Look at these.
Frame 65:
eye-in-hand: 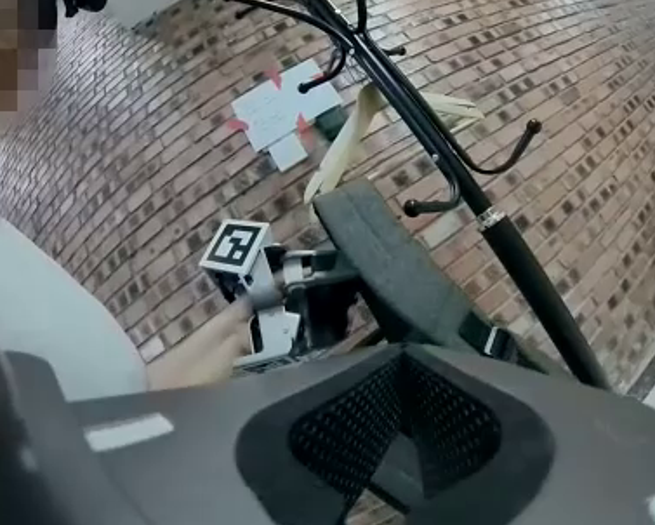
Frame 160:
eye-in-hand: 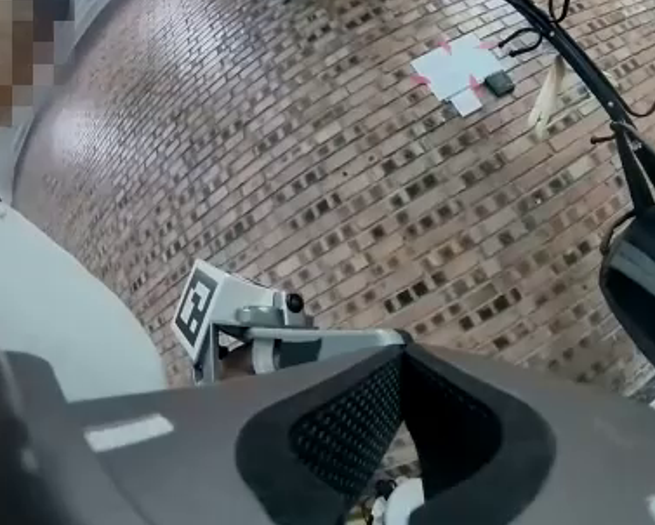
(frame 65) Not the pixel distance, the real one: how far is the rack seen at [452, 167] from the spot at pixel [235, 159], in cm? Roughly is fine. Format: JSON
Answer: {"result_cm": 64}
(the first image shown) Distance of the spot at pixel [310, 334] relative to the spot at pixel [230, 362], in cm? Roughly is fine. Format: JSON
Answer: {"result_cm": 9}
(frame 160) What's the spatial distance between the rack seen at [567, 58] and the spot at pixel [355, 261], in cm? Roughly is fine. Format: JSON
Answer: {"result_cm": 90}
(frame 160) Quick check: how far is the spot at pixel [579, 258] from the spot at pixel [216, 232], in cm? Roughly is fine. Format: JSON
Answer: {"result_cm": 142}
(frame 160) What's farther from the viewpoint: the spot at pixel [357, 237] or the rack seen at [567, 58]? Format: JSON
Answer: {"result": "spot at pixel [357, 237]"}
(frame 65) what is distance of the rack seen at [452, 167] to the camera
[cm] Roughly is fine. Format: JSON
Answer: {"result_cm": 32}
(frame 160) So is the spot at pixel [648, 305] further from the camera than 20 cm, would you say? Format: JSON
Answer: {"result": true}
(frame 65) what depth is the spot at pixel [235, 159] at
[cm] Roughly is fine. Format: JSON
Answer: {"result_cm": 75}
